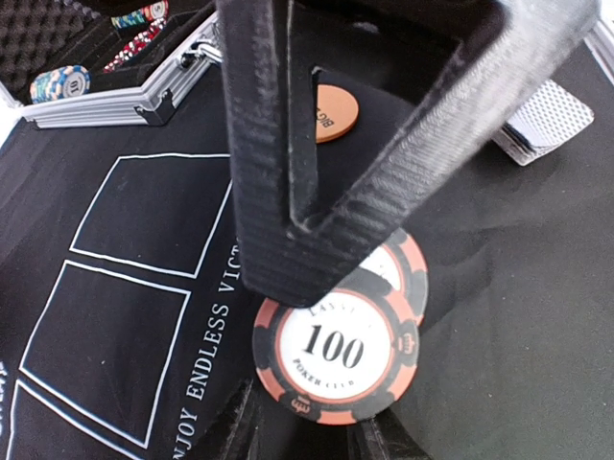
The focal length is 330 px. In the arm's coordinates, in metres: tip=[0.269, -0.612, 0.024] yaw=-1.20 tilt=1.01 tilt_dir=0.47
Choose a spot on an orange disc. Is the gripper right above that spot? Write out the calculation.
Orange disc: at (338, 105)
Spot straight below the gripper: (305, 390)
Gap right in the image ~ 0.016 m
Gap up in the image ~ 0.142 m
Image right, in the arm's axes = (cos(yaw), sin(yaw)) = (cos(-1.20), sin(-1.20)) = (0.362, -0.932)
Image up, in the arm's axes = (-sin(yaw), cos(yaw)) = (0.932, 0.362)
Move = gap right * image right + gap up * image up = 0.016 * (0.362, -0.932) + 0.142 * (0.932, 0.362) = (0.138, 0.036) m
Goal = tip + move = (0.269, -0.612) + (0.138, 0.036) = (0.407, -0.576) m
Distance to move = sqrt(0.138**2 + 0.036**2) = 0.143 m
Lined up (within 0.02 m)? 0.143 >= 0.02, so no
